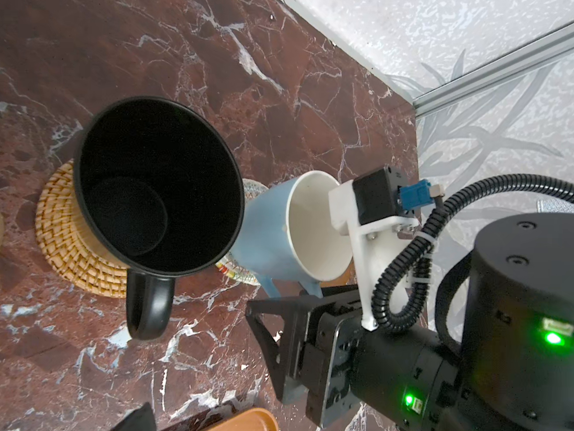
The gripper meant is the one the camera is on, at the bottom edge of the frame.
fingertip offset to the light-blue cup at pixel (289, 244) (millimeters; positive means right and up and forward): [-2, +1, +130]
